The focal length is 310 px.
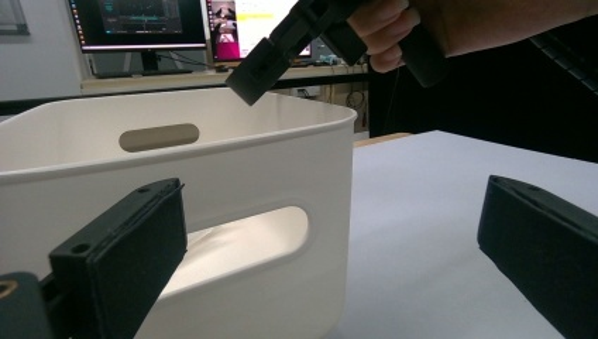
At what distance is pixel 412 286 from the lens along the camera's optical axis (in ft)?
0.820

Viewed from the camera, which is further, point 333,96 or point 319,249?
point 333,96

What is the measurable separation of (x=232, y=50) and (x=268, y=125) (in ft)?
5.339

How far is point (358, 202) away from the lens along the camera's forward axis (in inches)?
15.63

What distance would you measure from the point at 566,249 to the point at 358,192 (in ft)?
1.190

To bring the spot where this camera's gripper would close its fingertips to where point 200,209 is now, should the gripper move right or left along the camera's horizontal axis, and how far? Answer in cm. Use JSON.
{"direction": "left", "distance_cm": 5.0}

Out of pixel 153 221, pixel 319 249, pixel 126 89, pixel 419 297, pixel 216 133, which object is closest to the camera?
pixel 153 221

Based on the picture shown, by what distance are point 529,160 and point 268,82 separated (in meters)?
0.521

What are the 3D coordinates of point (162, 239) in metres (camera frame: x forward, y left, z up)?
(0.080, 0.036, -0.018)

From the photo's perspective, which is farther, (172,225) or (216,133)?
(216,133)

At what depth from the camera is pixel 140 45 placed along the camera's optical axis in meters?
1.472

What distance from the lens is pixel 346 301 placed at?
9.34 inches

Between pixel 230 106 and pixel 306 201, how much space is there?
0.756 feet

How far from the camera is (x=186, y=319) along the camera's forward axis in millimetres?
139

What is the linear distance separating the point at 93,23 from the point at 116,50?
0.429ft

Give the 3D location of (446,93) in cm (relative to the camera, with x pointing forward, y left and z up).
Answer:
(139.7, -67.2, 34.7)

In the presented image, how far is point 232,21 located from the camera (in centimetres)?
168.4

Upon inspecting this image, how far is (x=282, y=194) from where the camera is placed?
0.144 metres

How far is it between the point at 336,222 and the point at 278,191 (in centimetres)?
4.7

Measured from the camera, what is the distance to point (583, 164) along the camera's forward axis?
1.598ft

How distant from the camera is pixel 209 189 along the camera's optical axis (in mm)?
124

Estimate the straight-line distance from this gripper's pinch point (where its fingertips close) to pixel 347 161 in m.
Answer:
0.056

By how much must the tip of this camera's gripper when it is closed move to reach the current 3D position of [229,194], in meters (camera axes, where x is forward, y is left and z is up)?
(0.016, 0.039, -0.003)

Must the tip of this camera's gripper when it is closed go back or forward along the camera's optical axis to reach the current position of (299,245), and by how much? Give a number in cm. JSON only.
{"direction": "forward", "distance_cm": 4.7}

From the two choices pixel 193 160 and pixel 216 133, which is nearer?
pixel 193 160

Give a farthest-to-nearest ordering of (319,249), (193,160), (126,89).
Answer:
1. (126,89)
2. (319,249)
3. (193,160)

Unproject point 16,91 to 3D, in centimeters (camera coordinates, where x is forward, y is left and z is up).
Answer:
(109.4, 101.9, 28.3)
